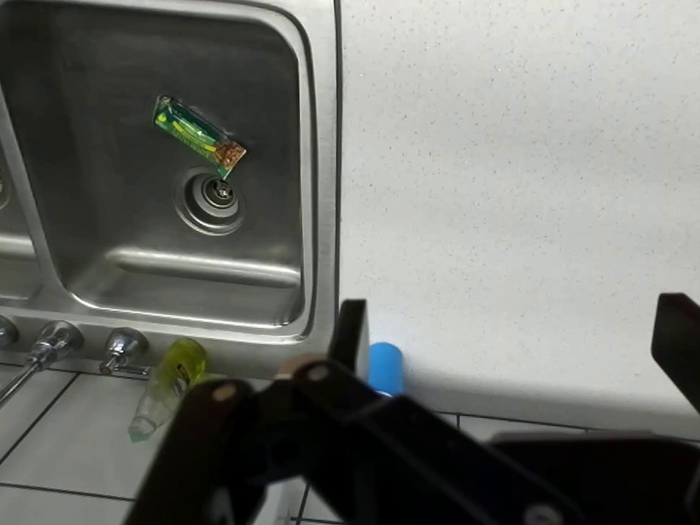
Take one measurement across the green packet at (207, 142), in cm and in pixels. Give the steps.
True span ≈ 13.6 cm
Edges: (156, 102), (235, 164)
Span in pixels = √((235 − 156)² + (164 − 102)²) = 100 px
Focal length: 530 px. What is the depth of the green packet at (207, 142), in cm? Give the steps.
Depth = focal length × true span / span in pixels = 530 × 13.6 / 100 = 72.1 cm
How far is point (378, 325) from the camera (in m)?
0.765
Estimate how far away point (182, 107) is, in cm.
75.7
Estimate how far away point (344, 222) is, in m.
0.686
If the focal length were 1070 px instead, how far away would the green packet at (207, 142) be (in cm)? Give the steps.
Depth = focal length × true span / span in pixels = 1070 × 13.6 / 100 = 145.5 cm
